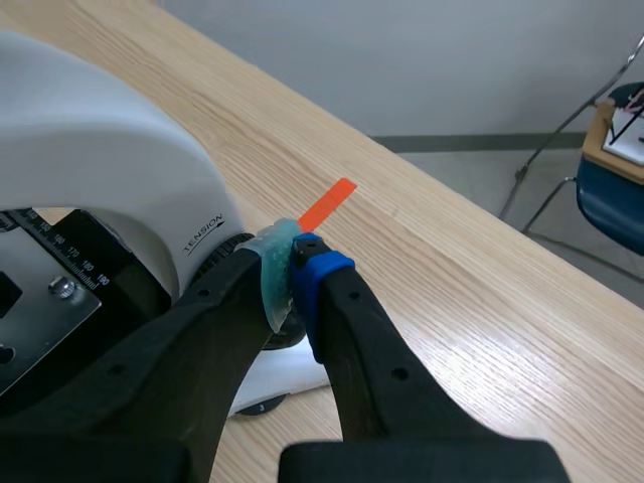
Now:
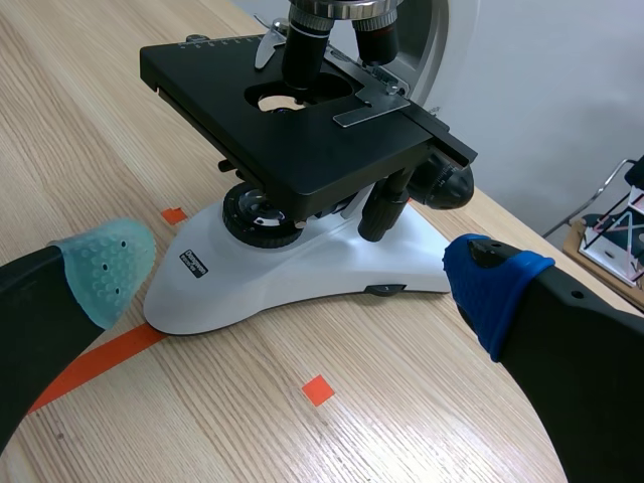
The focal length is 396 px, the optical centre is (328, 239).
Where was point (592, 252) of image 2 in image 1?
[620, 145]
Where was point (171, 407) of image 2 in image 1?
out of view
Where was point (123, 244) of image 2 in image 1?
moved
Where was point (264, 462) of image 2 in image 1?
out of view
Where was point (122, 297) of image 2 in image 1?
on the gripper
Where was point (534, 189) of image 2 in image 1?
[550, 65]
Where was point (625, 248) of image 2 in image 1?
out of view
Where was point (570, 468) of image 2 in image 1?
on the gripper
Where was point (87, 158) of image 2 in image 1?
out of view
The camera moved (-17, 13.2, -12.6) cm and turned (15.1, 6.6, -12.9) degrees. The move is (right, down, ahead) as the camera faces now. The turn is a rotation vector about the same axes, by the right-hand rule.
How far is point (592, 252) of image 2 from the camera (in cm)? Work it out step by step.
Same point in image 1: (620, 145)
Lens distortion: small
With the camera's turn undone = (620, 145) rotated by (-15.1, -6.6, 12.9) degrees = (555, 310)
Disparity in y = 310 - 252 = 58 px
Pixels from centre = 310 - 239 = 71 px
Depth = (focal length * move down - pixels from centre * move ahead) / disparity = (396 * 13.2 - 71 * (-12.6)) / 58 = (5227.2 - (-894.6)) / 58 = 6121.8 / 58 = 105.5 cm
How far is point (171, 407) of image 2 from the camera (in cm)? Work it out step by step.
Same point in image 1: out of view, so can't triangulate
Depth ≈ 26.9 cm
